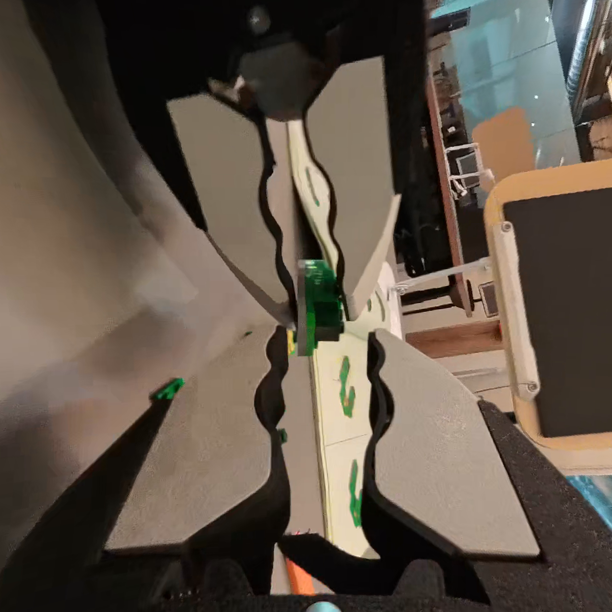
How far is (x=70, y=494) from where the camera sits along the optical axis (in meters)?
0.068

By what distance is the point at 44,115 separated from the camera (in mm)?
146

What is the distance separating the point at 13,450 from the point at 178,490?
0.070m

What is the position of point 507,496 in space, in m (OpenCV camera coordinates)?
(0.037, 0.035, 0.064)

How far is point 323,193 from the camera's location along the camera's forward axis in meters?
0.389

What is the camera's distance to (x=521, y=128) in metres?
1.823

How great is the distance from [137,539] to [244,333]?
165 mm

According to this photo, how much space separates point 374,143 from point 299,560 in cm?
18.6

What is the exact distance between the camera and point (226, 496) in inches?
2.62

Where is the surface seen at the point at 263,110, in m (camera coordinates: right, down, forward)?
(-0.015, -0.071, 0.158)

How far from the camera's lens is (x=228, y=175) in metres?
0.142

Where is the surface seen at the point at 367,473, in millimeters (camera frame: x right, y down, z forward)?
(12, 33, 71)

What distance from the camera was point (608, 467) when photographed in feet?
9.522

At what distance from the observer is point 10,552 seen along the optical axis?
3.91 inches

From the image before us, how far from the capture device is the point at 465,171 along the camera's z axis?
6.567 feet
